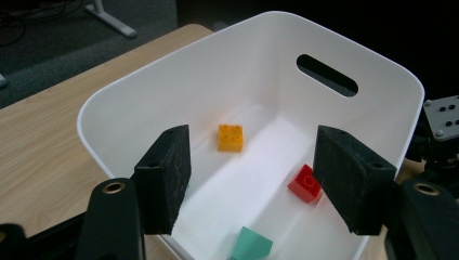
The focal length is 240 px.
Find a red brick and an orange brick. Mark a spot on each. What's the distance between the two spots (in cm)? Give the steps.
Red brick: pixel (303, 182), depth ≈ 27.2 cm
Orange brick: pixel (231, 137), depth ≈ 30.5 cm
Difference in the image plane ≈ 9.8 cm
Depth difference = 30.5 - 27.2 = 3.3 cm
Total distance = sqrt(difference in the image plane^2 + depth difference^2) = sqrt(9.8^2 + 3.3^2) = 10.3 cm
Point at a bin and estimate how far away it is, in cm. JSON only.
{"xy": [123, 98], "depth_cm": 17.6}
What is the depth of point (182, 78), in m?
0.220
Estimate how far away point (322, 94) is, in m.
0.302
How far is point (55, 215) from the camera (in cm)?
24.2
